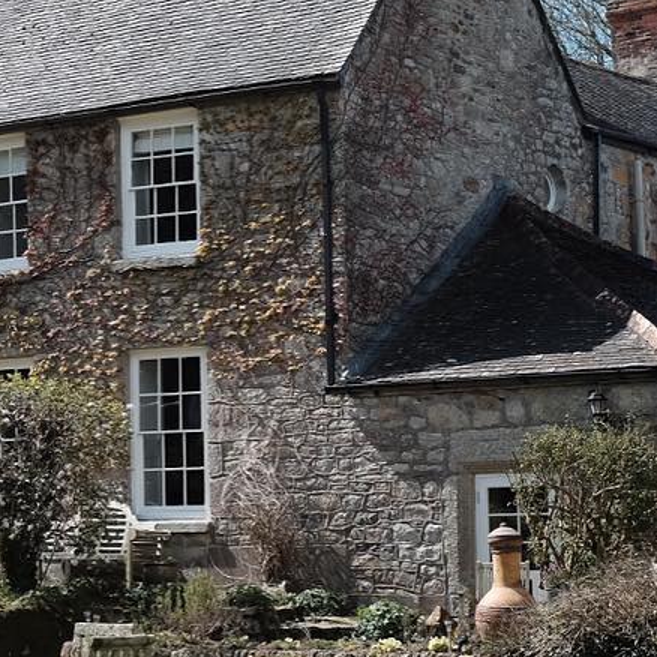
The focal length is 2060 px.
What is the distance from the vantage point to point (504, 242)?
899 inches

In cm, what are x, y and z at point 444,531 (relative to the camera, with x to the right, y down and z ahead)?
(111, 194, 1991)

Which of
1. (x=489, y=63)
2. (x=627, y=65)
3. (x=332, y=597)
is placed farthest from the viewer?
(x=627, y=65)

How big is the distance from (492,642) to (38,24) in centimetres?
1207

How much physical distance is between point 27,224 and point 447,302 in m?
4.92

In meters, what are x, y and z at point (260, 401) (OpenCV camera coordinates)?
(-0.70, 0.75, 21.19)

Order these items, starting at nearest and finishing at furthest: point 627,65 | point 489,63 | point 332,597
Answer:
point 332,597 → point 489,63 → point 627,65

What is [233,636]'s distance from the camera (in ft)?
56.9

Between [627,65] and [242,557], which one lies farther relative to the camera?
[627,65]

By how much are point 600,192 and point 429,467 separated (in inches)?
280

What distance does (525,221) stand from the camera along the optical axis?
2314 cm

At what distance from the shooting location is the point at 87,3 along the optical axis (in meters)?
24.6

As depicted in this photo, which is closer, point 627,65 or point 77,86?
point 77,86

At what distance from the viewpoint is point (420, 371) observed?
66.3 feet

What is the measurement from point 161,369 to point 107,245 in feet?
4.85

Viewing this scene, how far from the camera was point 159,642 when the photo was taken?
17115 millimetres

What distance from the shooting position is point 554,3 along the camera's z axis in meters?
43.6

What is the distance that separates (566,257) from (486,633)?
21.1 feet

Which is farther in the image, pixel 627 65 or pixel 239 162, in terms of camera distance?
pixel 627 65

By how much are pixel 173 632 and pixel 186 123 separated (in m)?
6.51

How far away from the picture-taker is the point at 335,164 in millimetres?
21033

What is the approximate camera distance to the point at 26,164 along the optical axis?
75.4 ft

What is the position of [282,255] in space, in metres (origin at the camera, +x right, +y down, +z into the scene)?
(-0.47, -0.75, 21.21)
